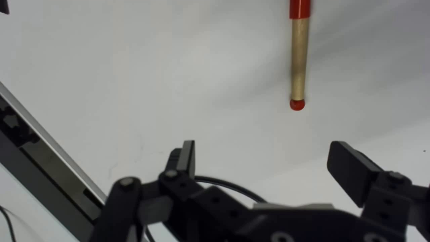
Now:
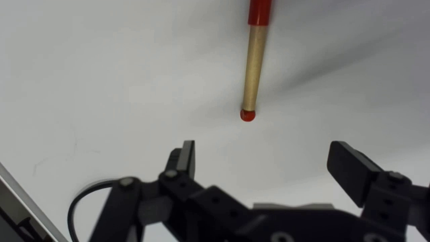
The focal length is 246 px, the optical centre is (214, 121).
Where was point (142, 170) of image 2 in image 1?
[201, 165]
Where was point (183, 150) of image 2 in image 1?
on the gripper
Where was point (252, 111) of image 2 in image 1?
[302, 100]
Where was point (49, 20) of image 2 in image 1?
[112, 43]
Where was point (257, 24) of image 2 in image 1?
[299, 17]
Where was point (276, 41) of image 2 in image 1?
[320, 30]
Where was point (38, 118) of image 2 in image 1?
[109, 128]
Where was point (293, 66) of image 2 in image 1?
[339, 51]
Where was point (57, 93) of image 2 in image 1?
[123, 105]
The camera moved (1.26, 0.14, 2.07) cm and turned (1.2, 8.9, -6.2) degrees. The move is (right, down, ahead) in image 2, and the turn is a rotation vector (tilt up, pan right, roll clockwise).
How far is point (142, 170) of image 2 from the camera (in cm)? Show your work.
Same point in image 1: (201, 165)
Lens distortion: small
Corrected for the turn = (201, 165) rotated by (-1.2, -8.9, 6.2) degrees = (157, 168)
Parallax in x = 157 - 142 = 15 px
Pixels from centre = 157 - 214 = -57 px
Depth = (focal length * move right - pixels from centre * move ahead) / parallax = (246 * 1.26 - (-57) * 2.07) / 15 = (309.96 - (-117.99)) / 15 = 427.95 / 15 = 28.5 cm
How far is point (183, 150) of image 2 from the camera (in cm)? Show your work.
Same point in image 1: it moves with the camera, so can't triangulate
Depth by eye: about 14.0 cm
